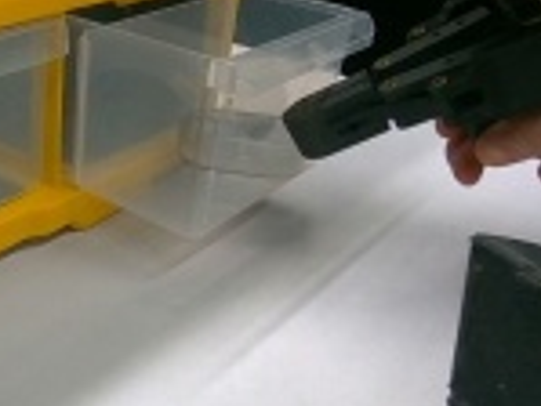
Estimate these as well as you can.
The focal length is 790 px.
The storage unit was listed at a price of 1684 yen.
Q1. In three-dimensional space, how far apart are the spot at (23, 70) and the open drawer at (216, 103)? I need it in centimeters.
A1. Around 8.4 cm, point to point.

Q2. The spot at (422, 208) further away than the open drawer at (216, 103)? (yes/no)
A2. yes

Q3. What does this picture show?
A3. It shows a black mechanical device, with a hand next to it, close to a clear plastic drawer in a yellow frame.

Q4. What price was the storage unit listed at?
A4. It was listed at 1684 yen.

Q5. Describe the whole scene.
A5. A clear plastic drawer sticks out from a yellow frame over a white surface. A black mechanical device reaches in from the right, with part of a person's hand beside it. A dark, angular object sits in the lower right corner.

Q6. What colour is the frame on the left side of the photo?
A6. Bright yellow

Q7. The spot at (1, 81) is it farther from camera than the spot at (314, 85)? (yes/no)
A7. no

